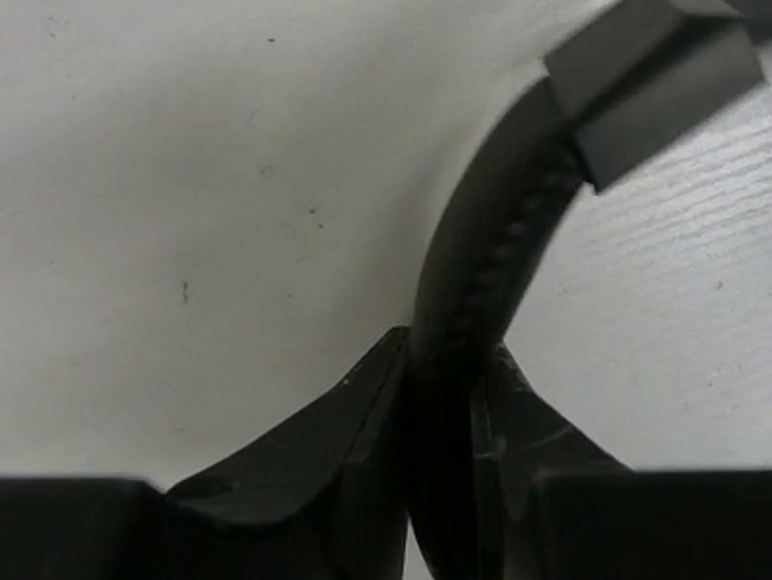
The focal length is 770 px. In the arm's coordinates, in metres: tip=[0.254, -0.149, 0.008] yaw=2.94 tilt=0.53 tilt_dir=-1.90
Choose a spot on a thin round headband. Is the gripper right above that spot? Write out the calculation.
Thin round headband: pixel (477, 241)
Going straight down, the gripper lands at: (455, 345)
Error right in the image ≈ 0.003 m
Error up in the image ≈ 0.032 m
Image right, in the arm's axes = (cos(yaw), sin(yaw)) = (cos(2.94), sin(2.94)) = (-0.980, 0.200)
Image up, in the arm's axes = (-sin(yaw), cos(yaw)) = (-0.200, -0.980)
Move = error right · image right + error up · image up = 0.003 · (-0.980, 0.200) + 0.032 · (-0.200, -0.980) = (-0.009, -0.031) m
Goal = tip + move = (0.254, -0.149) + (-0.009, -0.031) = (0.245, -0.180) m
Distance to move = √((-0.009)² + (-0.031)²) = 0.032 m
Lined up (within 0.02 m)? 0.032 ≥ 0.02, so no
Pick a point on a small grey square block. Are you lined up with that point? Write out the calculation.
Small grey square block: pixel (655, 75)
Going straight down, the gripper lands at: (455, 345)
Error right in the image ≈ 0.024 m
Error up in the image ≈ 0.056 m
Image right, in the arm's axes = (cos(yaw), sin(yaw)) = (cos(2.94), sin(2.94)) = (-0.980, 0.200)
Image up, in the arm's axes = (-sin(yaw), cos(yaw)) = (-0.200, -0.980)
Move = error right · image right + error up · image up = 0.024 · (-0.980, 0.200) + 0.056 · (-0.200, -0.980) = (-0.035, -0.050) m
Goal = tip + move = (0.254, -0.149) + (-0.035, -0.050) = (0.219, -0.199) m
Distance to move = √((-0.035)² + (-0.050)²) = 0.061 m
Lined up (within 0.02 m)? 0.061 ≥ 0.02, so no
